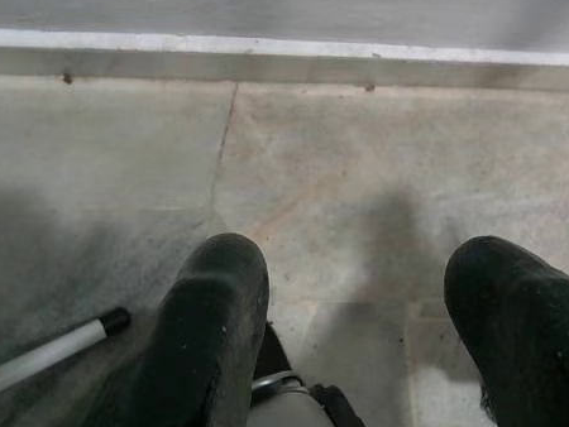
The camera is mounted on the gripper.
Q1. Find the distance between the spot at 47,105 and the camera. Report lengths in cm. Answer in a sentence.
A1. The depth of the spot at 47,105 is 68.0 centimetres.

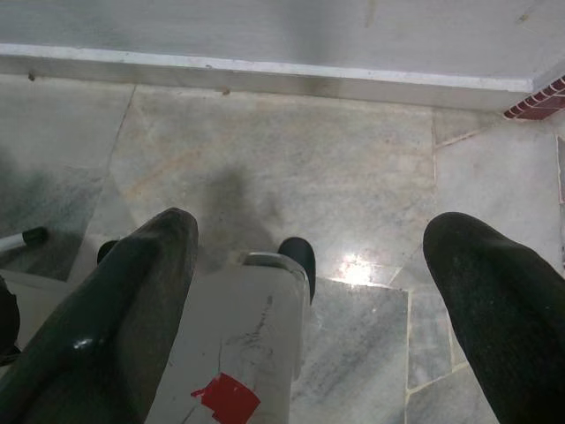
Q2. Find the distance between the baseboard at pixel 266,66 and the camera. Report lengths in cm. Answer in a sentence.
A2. The depth of the baseboard at pixel 266,66 is 57.9 centimetres.

